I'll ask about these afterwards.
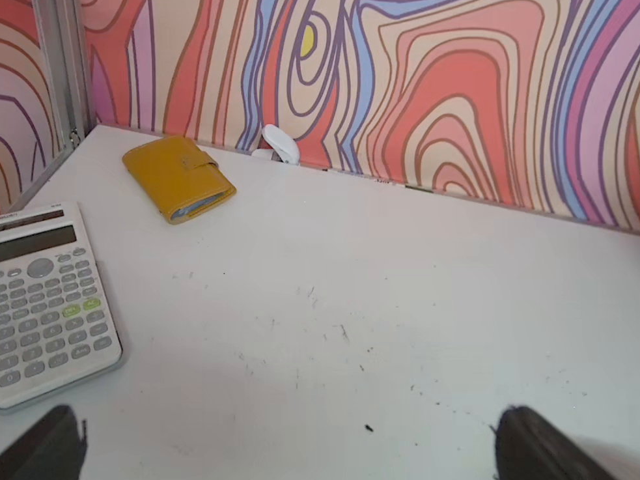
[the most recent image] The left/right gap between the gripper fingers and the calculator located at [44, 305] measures 18.1 cm left.
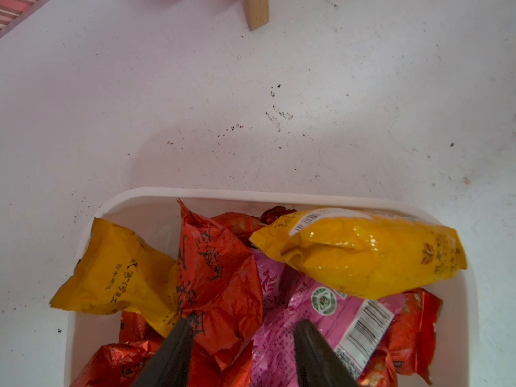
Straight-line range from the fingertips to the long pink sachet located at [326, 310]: 5.7 cm.
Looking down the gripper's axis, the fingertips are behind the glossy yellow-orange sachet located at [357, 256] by 1.6 cm.
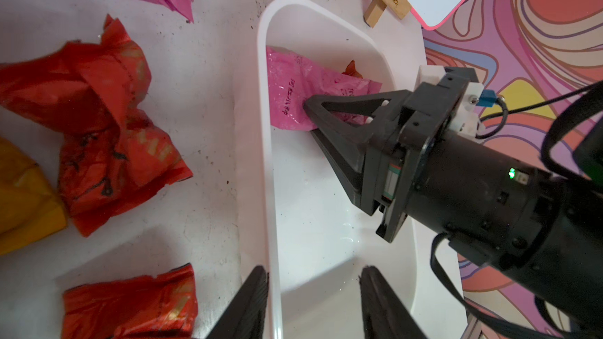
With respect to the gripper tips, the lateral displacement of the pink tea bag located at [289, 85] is 1.9 cm left.
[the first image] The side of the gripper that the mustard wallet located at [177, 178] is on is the left.
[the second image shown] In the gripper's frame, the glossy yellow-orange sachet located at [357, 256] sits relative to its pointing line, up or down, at 2.4 cm up.
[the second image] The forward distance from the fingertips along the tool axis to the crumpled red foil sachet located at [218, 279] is 3.1 cm.
